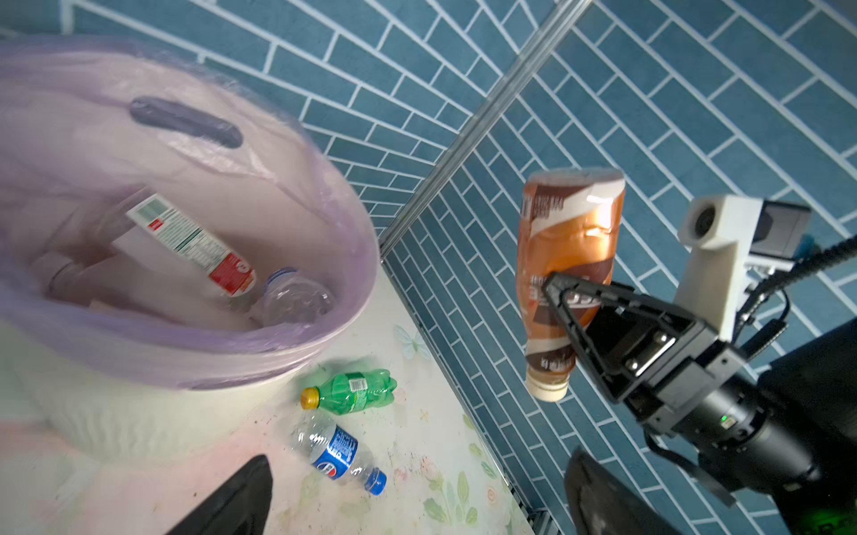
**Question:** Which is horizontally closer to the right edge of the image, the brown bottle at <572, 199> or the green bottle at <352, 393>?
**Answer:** The brown bottle.

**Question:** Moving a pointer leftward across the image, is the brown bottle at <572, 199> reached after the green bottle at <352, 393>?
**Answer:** No.

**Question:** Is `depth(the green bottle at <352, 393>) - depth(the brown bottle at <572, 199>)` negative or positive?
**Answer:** Positive.

